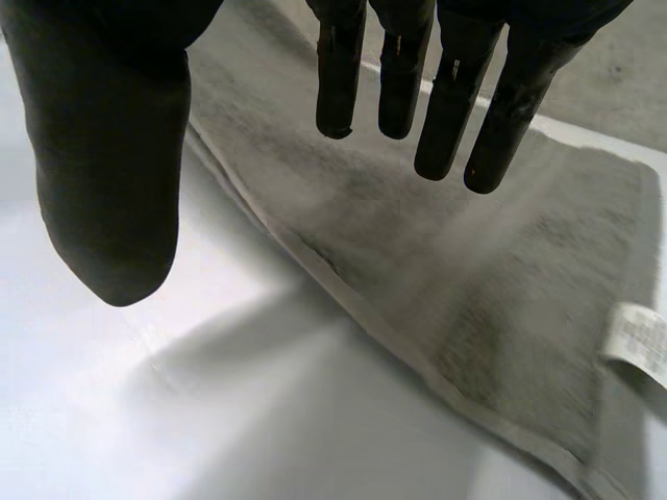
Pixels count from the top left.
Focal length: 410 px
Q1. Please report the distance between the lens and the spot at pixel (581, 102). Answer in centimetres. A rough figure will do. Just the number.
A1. 55

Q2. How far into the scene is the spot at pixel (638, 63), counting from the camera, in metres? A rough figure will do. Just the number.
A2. 0.50

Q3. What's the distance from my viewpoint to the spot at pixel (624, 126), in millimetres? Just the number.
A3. 536

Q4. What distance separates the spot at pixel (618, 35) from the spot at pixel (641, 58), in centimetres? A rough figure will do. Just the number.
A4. 4

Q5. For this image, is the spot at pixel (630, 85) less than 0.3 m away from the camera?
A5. No

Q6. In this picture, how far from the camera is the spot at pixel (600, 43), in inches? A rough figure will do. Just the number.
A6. 20

